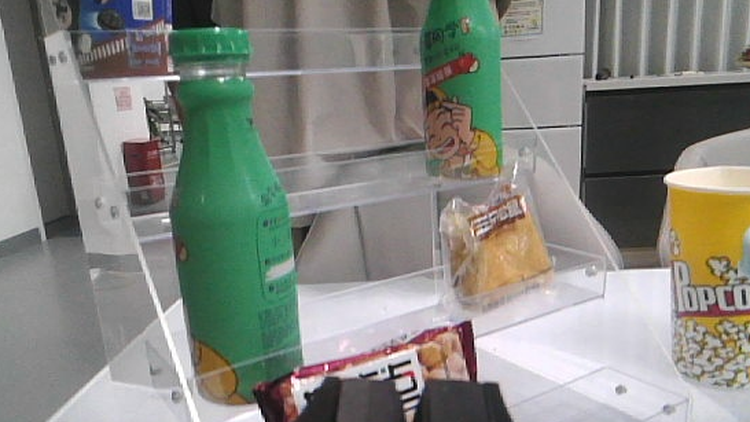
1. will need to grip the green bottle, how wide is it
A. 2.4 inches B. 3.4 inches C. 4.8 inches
A
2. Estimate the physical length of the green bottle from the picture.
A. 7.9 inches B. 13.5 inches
A
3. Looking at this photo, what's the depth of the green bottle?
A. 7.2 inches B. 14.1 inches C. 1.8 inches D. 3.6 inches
B
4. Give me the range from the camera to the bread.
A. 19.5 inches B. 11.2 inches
A
